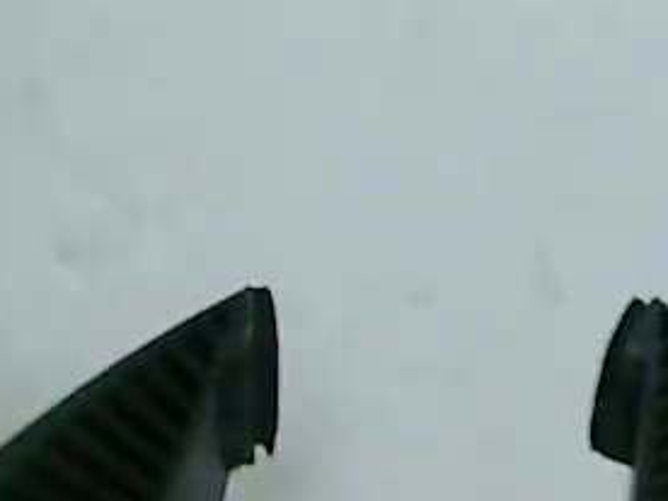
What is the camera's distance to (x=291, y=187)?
0.218m

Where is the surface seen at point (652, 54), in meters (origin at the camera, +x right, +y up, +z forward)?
(0.064, 0.040, 0.218)

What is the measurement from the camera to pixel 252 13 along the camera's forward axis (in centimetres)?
22.9

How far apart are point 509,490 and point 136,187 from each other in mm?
94

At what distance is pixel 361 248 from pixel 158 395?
0.101 m

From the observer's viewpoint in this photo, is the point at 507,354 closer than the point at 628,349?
No

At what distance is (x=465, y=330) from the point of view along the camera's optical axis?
0.683 ft

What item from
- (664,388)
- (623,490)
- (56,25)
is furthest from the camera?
(56,25)

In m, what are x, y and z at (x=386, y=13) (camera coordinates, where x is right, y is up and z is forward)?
(0.011, 0.050, 0.226)

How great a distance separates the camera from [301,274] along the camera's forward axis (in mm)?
214

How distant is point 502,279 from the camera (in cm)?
21.0

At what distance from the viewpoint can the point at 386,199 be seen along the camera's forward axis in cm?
21.6

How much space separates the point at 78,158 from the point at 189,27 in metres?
0.036

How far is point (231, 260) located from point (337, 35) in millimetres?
52

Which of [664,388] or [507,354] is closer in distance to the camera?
[664,388]

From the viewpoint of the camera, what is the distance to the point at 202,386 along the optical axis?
11.8 cm

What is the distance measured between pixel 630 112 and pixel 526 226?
3.1cm

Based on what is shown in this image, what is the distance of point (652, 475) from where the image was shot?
0.333 feet

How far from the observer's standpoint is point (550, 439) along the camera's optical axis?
20.2cm

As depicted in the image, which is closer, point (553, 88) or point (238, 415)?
point (238, 415)

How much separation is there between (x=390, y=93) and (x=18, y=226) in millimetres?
80

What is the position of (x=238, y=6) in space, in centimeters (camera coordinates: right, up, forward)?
(-2.0, 5.2, 22.9)

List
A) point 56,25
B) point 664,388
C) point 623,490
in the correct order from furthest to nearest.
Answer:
1. point 56,25
2. point 623,490
3. point 664,388
